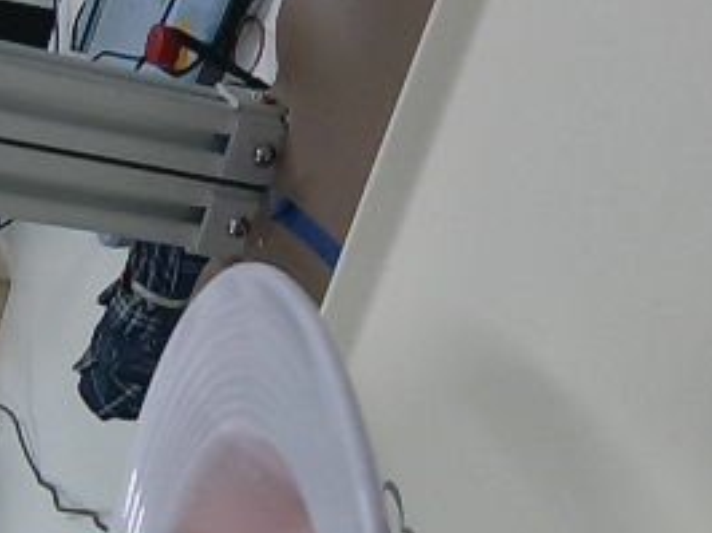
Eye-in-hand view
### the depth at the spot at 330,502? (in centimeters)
Roughly 18.3 cm.

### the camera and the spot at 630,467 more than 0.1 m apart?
yes

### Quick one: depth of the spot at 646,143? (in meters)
About 0.334 m.

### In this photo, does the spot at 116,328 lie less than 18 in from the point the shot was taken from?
no

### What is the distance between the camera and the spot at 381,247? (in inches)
17.0 in.

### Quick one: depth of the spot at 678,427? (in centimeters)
Roughly 31.3 cm.

